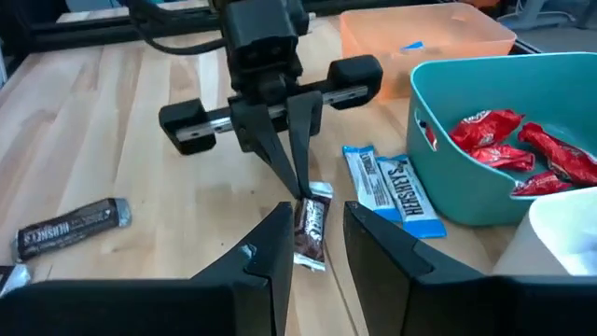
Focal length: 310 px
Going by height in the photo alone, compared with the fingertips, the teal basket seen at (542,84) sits higher.
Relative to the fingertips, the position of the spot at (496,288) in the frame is lower.
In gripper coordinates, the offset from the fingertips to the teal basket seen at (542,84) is 23.3 cm right, 2.7 cm up and 21.4 cm forward.
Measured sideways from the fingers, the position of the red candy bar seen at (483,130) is 17.6 cm right.
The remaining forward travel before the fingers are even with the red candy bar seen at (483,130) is 20.2 cm.
